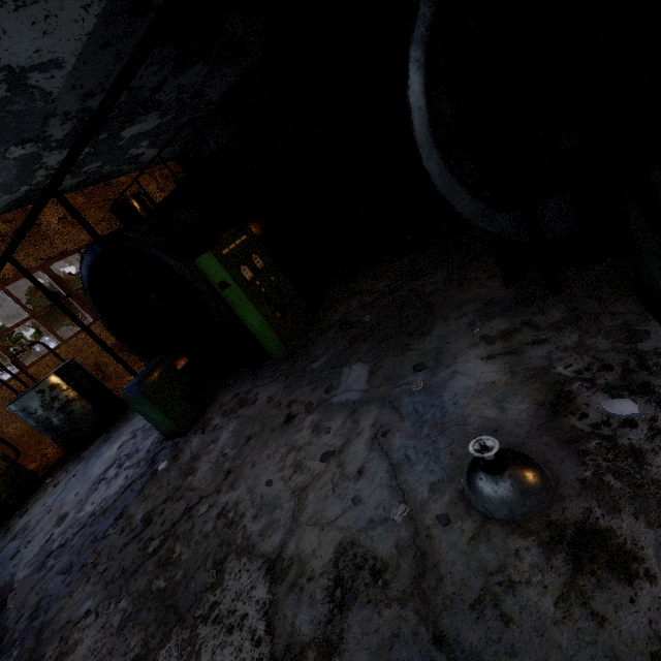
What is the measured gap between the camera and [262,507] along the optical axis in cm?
365

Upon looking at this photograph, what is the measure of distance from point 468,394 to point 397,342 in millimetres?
1606

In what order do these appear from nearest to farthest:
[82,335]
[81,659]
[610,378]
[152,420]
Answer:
1. [610,378]
2. [81,659]
3. [152,420]
4. [82,335]

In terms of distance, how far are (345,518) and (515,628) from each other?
145cm

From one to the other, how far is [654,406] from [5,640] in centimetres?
771

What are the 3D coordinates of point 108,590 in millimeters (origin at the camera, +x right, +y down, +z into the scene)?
(-2679, 3141, 3996)

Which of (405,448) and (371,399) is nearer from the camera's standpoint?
(405,448)

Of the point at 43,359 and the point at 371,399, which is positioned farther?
the point at 43,359

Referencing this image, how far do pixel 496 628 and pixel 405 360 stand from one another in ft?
9.10

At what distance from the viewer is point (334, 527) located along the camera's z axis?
2.96 meters

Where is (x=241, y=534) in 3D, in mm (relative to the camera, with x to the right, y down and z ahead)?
(-950, 2170, 3516)

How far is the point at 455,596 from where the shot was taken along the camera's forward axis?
6.83 ft

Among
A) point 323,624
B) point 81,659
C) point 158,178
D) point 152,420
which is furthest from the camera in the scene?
point 158,178

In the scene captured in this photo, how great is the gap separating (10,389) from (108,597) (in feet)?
29.3

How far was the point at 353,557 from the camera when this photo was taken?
264cm

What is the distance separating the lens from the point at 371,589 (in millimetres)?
2389

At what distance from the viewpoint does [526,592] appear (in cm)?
192

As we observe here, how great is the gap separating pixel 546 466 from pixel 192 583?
350 centimetres

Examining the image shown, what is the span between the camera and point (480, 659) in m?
1.81

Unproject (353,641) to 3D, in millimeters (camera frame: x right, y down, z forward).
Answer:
(154, 2067, 2193)

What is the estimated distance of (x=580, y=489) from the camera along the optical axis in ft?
7.10

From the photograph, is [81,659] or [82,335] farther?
[82,335]

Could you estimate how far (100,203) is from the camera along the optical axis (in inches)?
534
